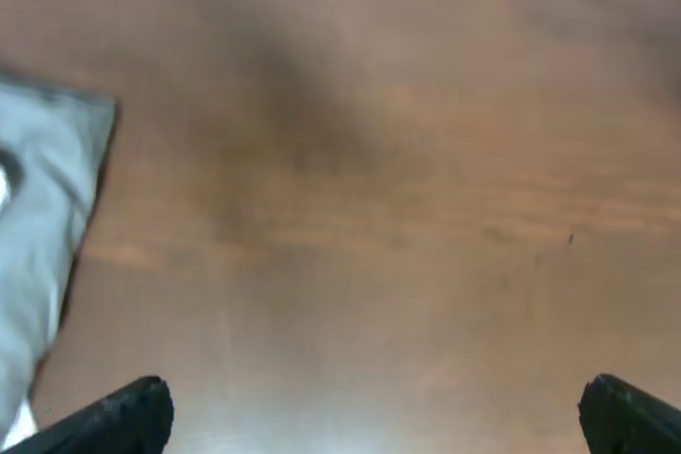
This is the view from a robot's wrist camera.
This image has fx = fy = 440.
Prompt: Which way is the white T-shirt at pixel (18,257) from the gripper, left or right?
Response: left

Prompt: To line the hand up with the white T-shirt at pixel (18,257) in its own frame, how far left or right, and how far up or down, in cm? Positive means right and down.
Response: [-20.5, 4.3]

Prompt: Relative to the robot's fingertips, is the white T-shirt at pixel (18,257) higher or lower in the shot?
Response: higher

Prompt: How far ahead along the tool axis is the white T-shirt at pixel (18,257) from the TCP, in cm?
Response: 14.7

